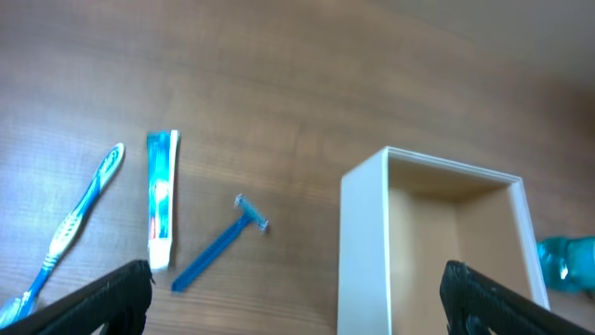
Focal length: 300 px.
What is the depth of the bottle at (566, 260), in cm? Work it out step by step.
Real span ≈ 7.5 cm
Opposite edges: (566, 237), (566, 290)
Span in the image = 290 - 237 = 53 px
Distance from the camera = focal length * real span / span in the image = 300 * 7.5 / 53 = 42.5 cm
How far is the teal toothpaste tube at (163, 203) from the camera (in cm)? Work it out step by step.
Real span ≈ 14.6 cm
Opposite edges: (163, 131), (163, 268)
Span in the image = 268 - 131 = 137 px
Distance from the camera = focal length * real span / span in the image = 300 * 14.6 / 137 = 32.0 cm
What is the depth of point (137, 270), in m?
0.09
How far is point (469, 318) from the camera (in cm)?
8.1
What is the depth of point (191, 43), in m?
0.39
